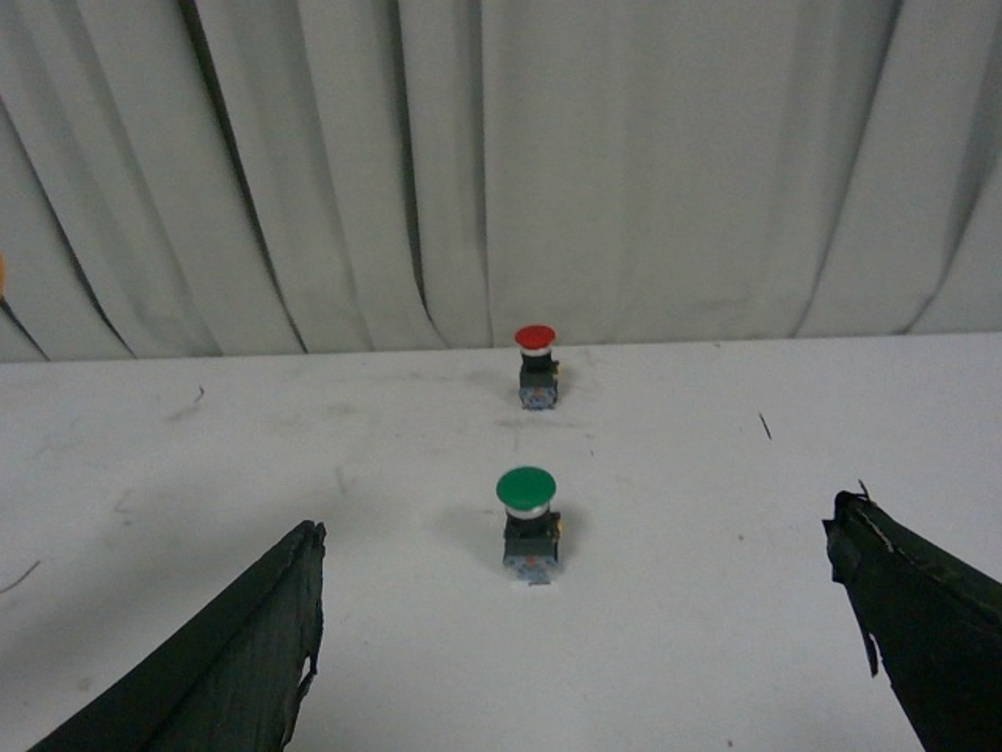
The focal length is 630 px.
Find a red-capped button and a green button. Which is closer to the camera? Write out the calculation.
Red-capped button: pixel (534, 337), depth ≈ 58.2 cm
Green button: pixel (526, 489), depth ≈ 40.0 cm
Depths: 40.0 < 58.2
Answer: green button
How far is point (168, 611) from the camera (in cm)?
43.5
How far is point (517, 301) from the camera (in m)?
0.67
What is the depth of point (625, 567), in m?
0.43
